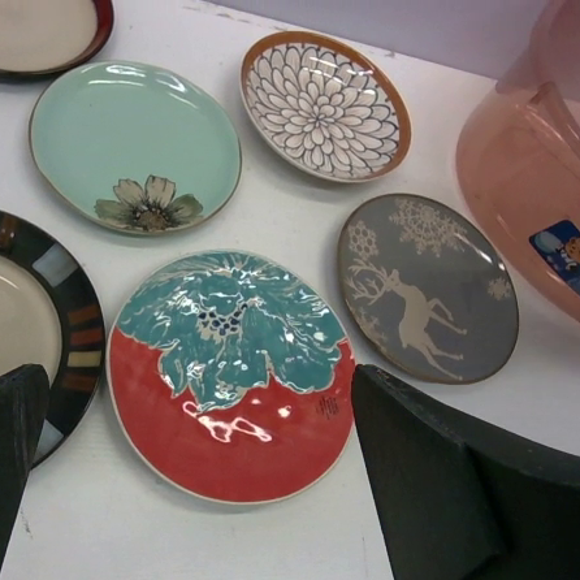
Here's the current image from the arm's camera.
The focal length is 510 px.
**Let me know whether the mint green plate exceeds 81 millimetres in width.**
yes

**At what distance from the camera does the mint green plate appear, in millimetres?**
about 480 millimetres

